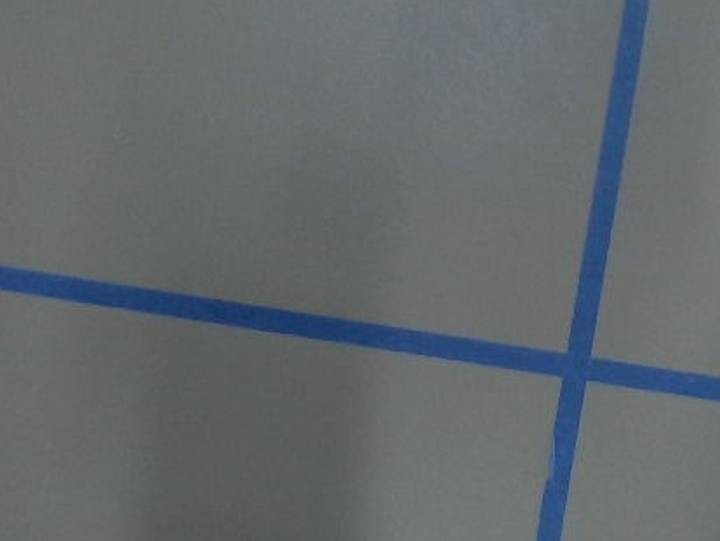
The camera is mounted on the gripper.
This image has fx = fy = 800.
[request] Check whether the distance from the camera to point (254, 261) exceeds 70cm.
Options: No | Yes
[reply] No
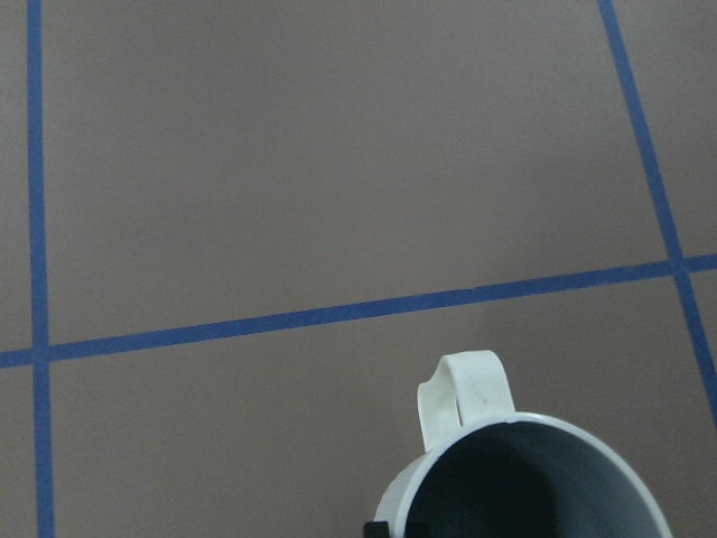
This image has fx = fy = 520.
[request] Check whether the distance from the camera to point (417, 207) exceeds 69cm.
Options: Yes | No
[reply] No
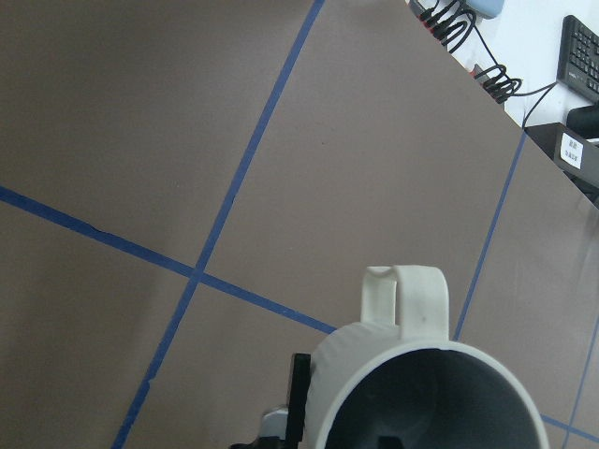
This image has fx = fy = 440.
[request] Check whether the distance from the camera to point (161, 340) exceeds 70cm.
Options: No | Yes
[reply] No
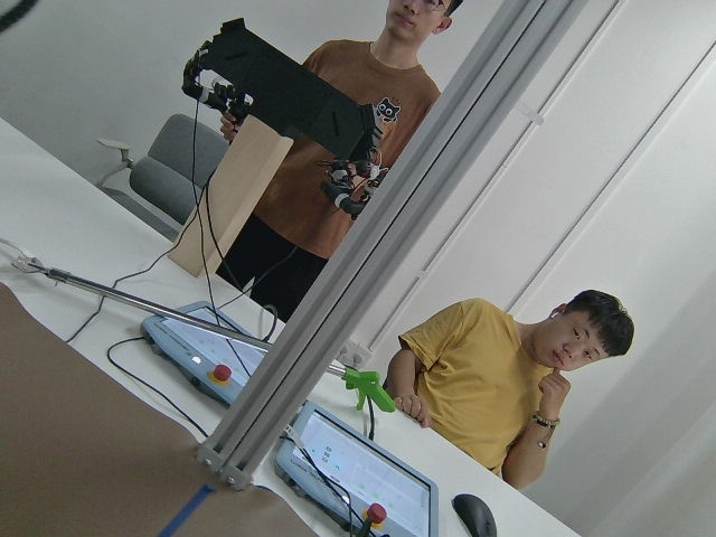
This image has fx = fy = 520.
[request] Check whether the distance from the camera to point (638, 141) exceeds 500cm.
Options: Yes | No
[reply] No
